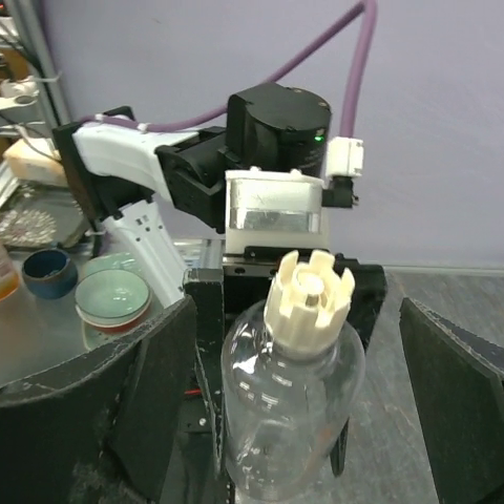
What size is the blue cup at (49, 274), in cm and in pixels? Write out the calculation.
Real span ≈ 9.1 cm
Edge pixels: (49, 249), (49, 298)
Span in the image = 298 - 249 = 49 px
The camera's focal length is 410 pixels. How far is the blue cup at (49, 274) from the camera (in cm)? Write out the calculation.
Distance = focal length × real span / span in the image = 410 × 9.1 / 49 = 76.1 cm
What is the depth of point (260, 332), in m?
0.176
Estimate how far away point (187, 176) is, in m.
0.328
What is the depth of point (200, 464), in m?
0.587
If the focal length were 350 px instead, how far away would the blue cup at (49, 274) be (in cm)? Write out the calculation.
Distance = focal length × real span / span in the image = 350 × 9.1 / 49 = 65.0 cm
